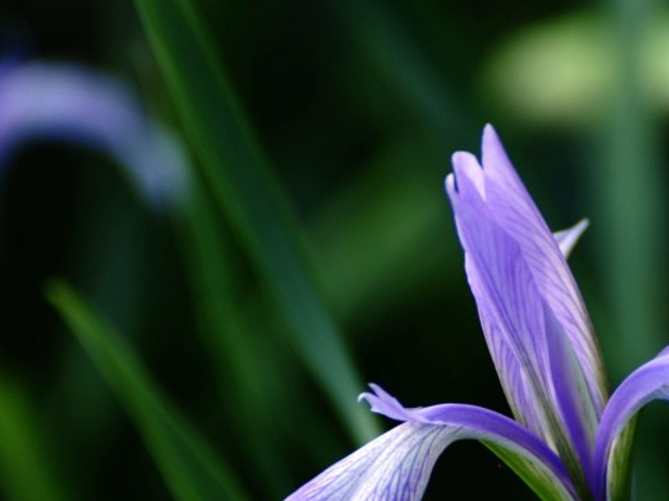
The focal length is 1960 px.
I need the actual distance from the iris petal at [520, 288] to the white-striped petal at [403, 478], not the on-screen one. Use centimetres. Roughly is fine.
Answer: approx. 3cm
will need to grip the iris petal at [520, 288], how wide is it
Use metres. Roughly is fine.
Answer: approx. 0.01m
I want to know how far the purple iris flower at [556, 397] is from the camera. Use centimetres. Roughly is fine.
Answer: approx. 23cm
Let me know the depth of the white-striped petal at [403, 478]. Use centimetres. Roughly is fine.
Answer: approx. 21cm
